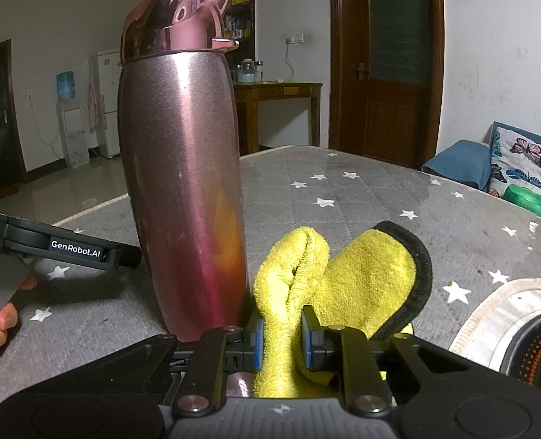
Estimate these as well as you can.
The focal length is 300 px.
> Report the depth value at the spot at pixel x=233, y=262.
0.5 ft
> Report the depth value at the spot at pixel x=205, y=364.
0.2 ft
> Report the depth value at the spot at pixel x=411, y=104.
6.7 ft
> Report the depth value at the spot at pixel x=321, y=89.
7.6 ft
